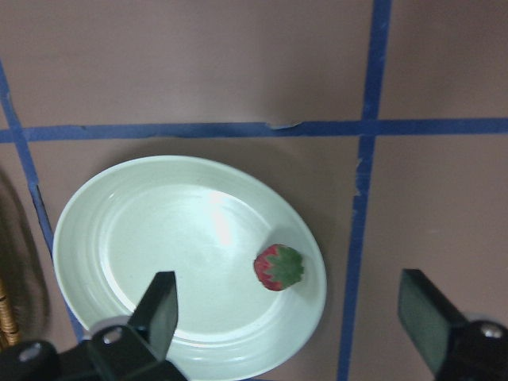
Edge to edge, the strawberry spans 3 centimetres.
